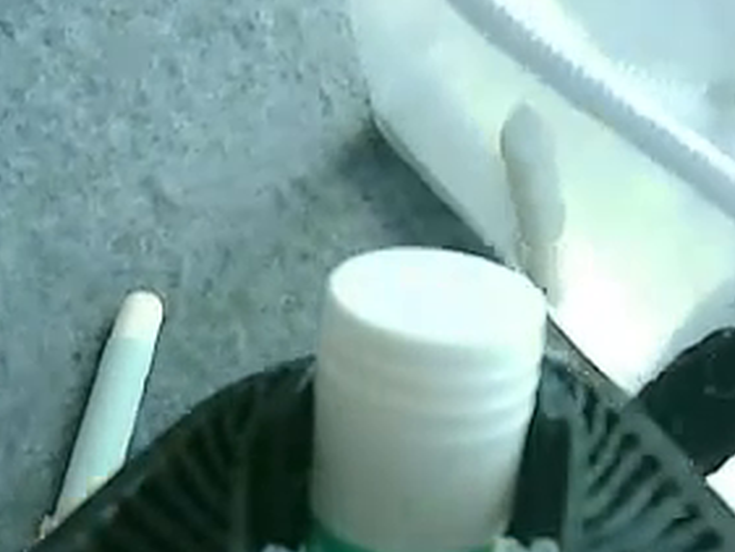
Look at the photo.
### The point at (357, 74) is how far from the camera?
about 0.375 metres

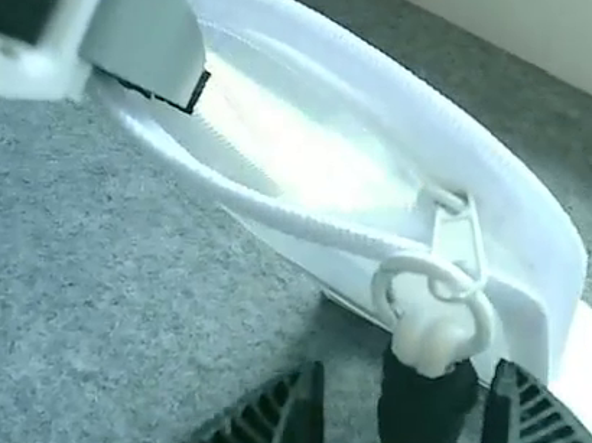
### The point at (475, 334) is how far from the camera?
about 0.110 metres

